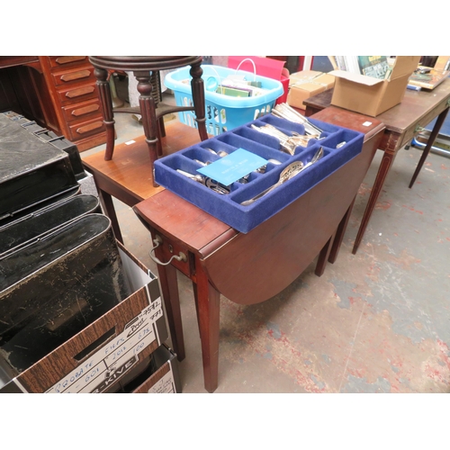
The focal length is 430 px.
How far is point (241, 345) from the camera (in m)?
1.599
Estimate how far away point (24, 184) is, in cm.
102.5
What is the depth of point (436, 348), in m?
1.594
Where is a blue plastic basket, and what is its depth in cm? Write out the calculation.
Pixel: (220, 102)
Edge pixels: (166, 85), (274, 104)
Apparent span = √((274 - 166)² + (104 - 85)²) = 110 px
True span ≈ 39.9 cm
Distance = focal length · true span / apparent span = 430 · 39.9 / 110 = 156.0 cm
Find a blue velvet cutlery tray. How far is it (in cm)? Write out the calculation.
Pixel: (256, 179)
Edge pixels: (159, 184), (361, 145)
Apparent span = √((361 - 159)² + (184 - 145)²) = 206 px
True span ≈ 53.7 cm
Distance = focal length · true span / apparent span = 430 · 53.7 / 206 = 112.1 cm
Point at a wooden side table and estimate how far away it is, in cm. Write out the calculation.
Pixel: (255, 248)
Edge pixels: (166, 302), (382, 135)
Apparent span = √((382 - 166)² + (302 - 135)²) = 273 px
True span ≈ 74.3 cm
Distance = focal length · true span / apparent span = 430 · 74.3 / 273 = 117.0 cm
